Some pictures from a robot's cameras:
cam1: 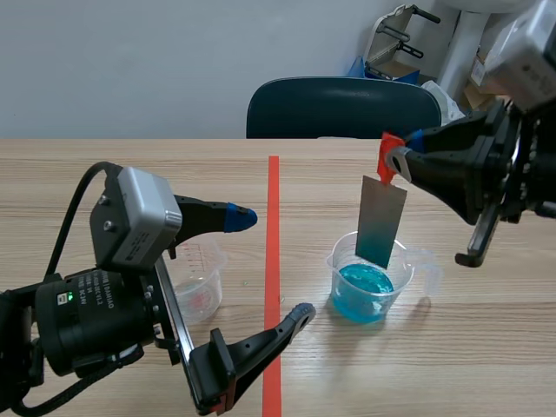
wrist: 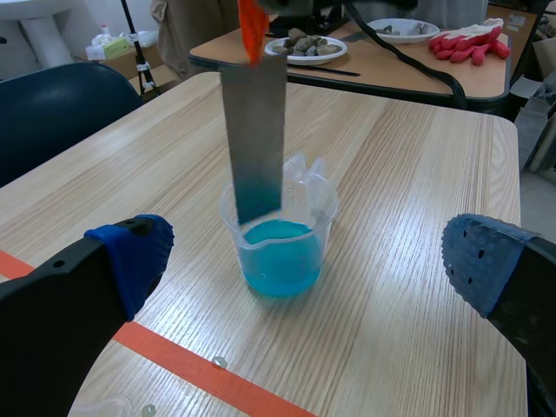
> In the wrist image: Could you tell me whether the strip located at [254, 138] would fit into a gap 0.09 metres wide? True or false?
true
